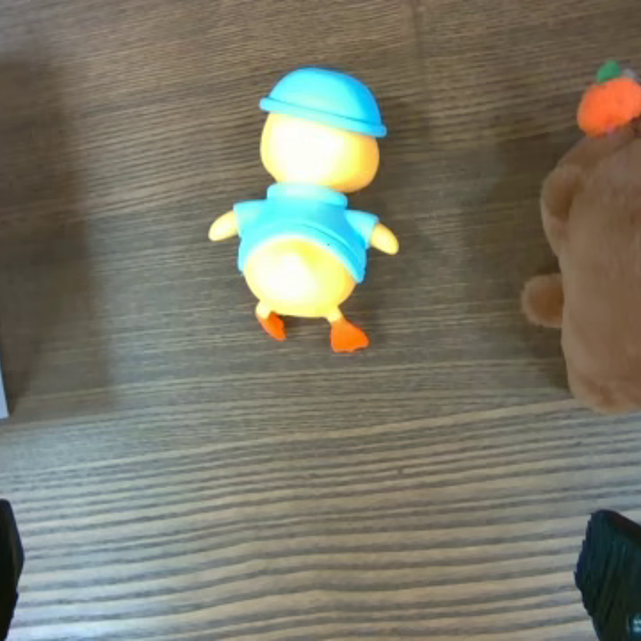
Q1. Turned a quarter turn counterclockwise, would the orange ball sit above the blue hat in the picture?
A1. yes

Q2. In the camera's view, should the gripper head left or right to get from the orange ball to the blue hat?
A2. left

